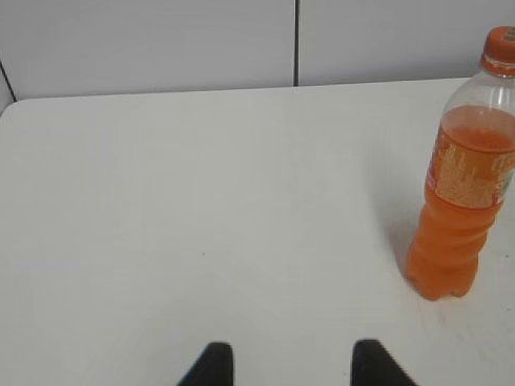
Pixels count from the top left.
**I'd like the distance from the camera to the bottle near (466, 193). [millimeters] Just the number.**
382

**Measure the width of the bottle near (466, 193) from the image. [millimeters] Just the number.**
58

